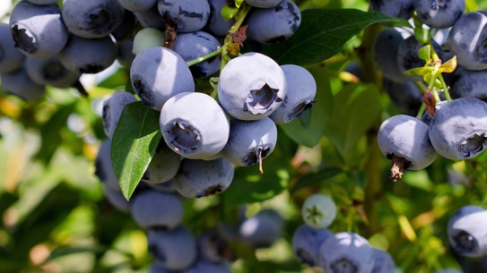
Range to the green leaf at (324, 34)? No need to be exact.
10 inches
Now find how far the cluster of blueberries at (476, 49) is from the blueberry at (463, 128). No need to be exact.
1 inch
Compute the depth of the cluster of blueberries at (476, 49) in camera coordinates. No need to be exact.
10 inches
